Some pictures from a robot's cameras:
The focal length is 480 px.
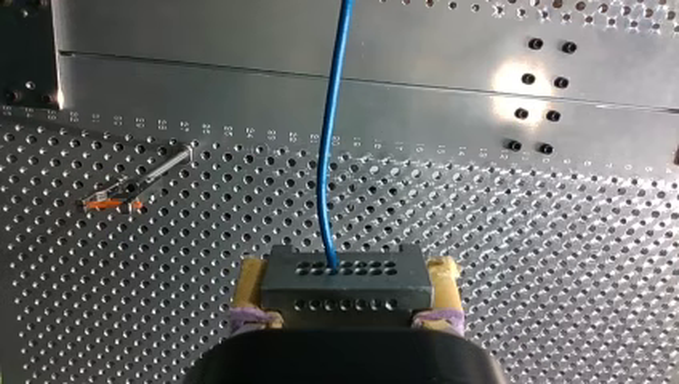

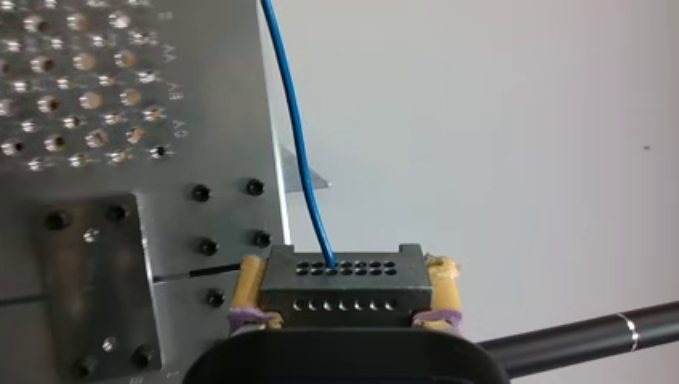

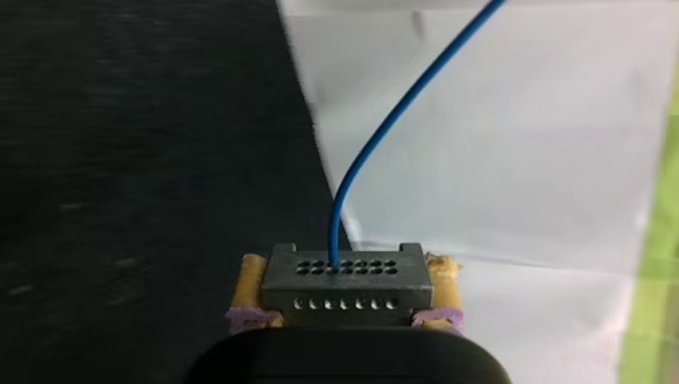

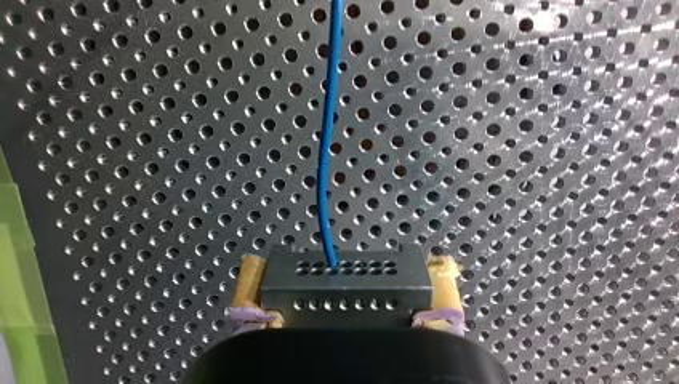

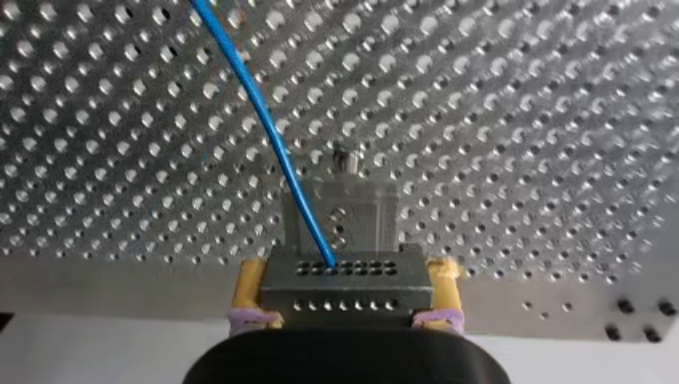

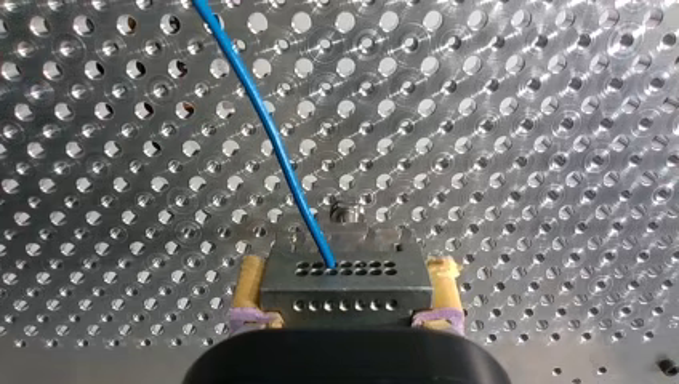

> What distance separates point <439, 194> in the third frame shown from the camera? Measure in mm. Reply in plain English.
480mm.
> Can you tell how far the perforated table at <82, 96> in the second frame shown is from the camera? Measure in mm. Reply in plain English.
256mm or so.
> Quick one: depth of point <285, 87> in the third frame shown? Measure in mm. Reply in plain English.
Close to 457mm.
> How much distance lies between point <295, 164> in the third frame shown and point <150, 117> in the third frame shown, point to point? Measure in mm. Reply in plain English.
Best guess: 159mm.
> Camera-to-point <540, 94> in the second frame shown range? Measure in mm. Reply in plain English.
Depth: 308mm.
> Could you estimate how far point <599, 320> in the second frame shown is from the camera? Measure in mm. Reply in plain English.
Point <599, 320> in the second frame shown sits about 357mm away.
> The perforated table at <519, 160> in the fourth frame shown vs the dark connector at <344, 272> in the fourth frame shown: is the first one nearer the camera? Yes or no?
No
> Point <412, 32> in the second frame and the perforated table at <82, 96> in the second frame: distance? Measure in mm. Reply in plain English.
Roughly 187mm.
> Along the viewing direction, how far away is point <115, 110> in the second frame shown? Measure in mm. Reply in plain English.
It's about 260mm away.
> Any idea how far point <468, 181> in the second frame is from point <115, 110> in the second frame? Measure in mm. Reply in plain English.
Looks like 209mm.
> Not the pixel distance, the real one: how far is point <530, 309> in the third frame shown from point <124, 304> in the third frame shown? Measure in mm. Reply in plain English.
~381mm
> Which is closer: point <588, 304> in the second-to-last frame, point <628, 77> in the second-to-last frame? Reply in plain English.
That's point <628, 77> in the second-to-last frame.
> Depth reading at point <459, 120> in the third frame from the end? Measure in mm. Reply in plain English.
Its depth is about 291mm.
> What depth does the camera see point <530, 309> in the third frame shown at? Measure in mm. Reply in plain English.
I'd say 495mm.
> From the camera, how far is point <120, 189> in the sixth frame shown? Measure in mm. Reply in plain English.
Somewhere near 268mm.
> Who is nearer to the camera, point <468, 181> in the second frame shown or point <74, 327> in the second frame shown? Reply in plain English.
Should be point <74, 327> in the second frame shown.
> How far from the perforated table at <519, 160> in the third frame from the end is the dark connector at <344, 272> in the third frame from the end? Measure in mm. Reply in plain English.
About 225mm, straight-line.
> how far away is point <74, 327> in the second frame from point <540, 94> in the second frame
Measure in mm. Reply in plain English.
roughly 307mm
